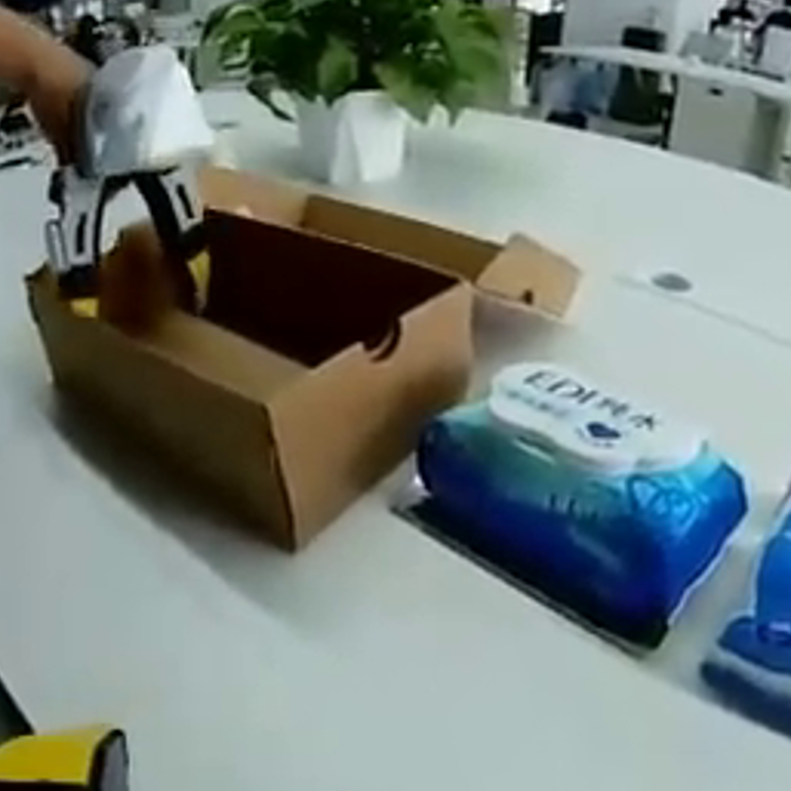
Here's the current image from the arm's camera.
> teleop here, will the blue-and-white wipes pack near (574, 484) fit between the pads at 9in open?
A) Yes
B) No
A) Yes
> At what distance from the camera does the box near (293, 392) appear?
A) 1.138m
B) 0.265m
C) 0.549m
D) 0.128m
B) 0.265m
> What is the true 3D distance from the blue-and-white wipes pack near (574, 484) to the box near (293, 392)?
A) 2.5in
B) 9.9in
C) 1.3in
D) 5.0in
D) 5.0in
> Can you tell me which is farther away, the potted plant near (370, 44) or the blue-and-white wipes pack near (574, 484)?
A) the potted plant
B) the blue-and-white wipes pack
A) the potted plant
